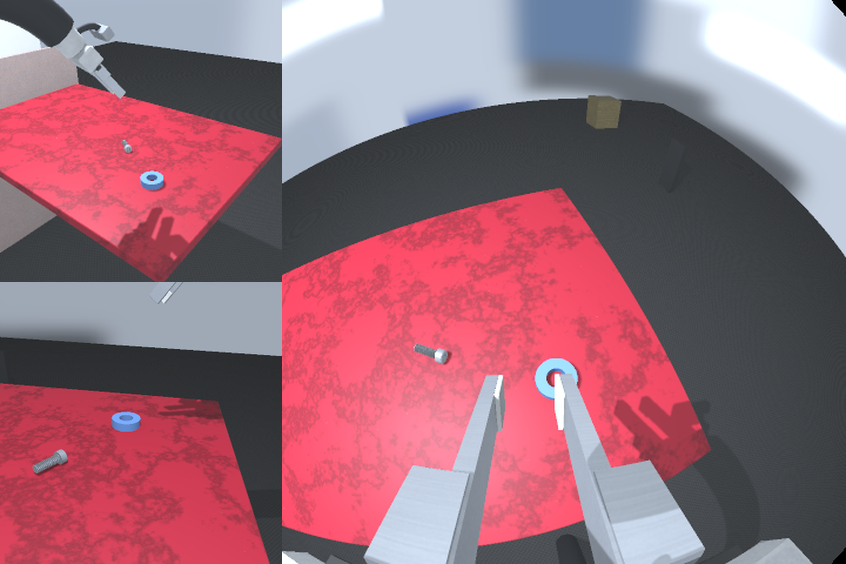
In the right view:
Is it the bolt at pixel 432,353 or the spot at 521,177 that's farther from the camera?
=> Probably the spot at 521,177.
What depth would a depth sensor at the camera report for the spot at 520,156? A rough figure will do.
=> Its depth is about 2.3 metres.
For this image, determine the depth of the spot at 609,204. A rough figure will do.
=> Roughly 1.9 metres.
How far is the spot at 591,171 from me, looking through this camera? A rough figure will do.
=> Its depth is about 2.2 metres.
